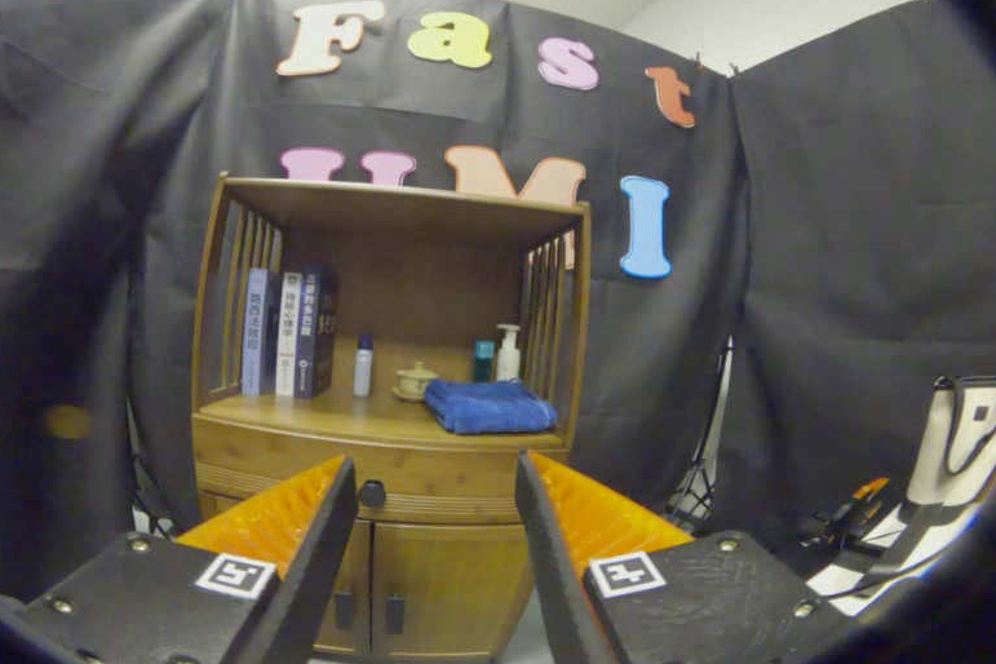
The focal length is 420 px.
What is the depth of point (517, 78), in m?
0.99
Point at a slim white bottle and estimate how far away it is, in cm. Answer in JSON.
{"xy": [363, 352], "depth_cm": 81.5}
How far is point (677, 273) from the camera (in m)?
1.06
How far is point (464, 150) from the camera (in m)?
0.96
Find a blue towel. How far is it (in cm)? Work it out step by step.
Location: (478, 407)
Opposite edges: (429, 406), (553, 408)
Apparent span = √((553 − 429)² + (408 − 406)²) = 124 px
Real span ≈ 19.3 cm
Distance from the camera = focal length × real span / apparent span = 420 × 19.3 / 124 = 65.4 cm
